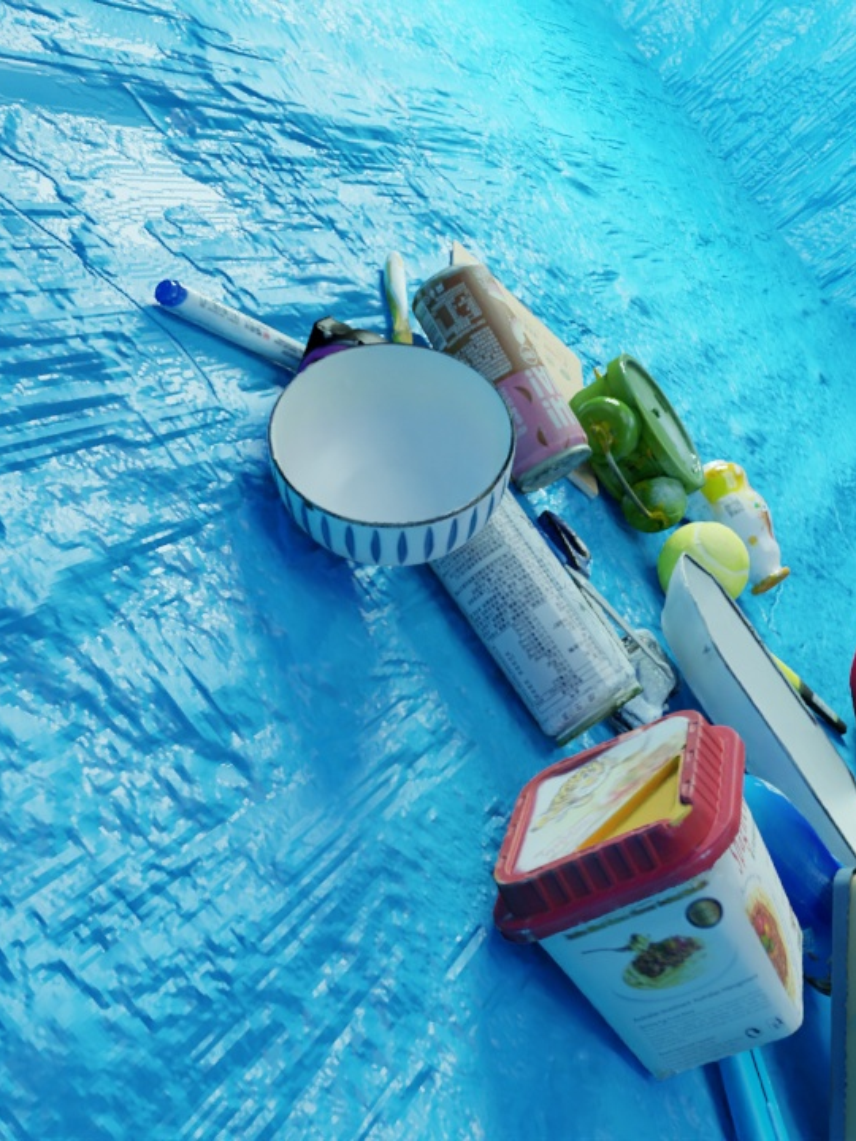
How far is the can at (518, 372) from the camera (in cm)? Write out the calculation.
Endpoints: (441, 271), (562, 477)
Physical size ≈ 15.5 cm
Apparent size = sqrt((562 - 441)^2 + (477 - 271)^2) = 239 px
Focal length ≈ 1450 px
Depth = focal length * physical size / apparent size = 1450 * 15.5 / 239 = 94.0 cm
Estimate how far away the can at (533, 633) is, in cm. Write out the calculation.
Endpoints: (476, 533), (605, 718)
Physical size ≈ 11.9 cm
Apparent size = sqrt((605 - 476)^2 + (718 - 533)^2) = 226 px
Depth = focal length * physical size / apparent size = 1450 * 11.9 / 226 = 76.3 cm
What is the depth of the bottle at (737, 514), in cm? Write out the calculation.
Endpoints: (704, 465), (783, 580)
Physical size ≈ 11.2 cm
Apparent size = sqrt((783 - 704)^2 + (580 - 465)^2) = 140 px
Depth = focal length * physical size / apparent size = 1450 * 11.2 / 140 = 116.0 cm
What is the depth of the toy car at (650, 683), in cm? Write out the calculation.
Endpoints: (645, 628), (633, 728)
Physical size ≈ 6.0 cm
Apparent size = sqrt((645 - 633)^2 + (728 - 628)^2) = 101 px
Depth = focal length * physical size / apparent size = 1450 * 6.0 / 101 = 86.1 cm
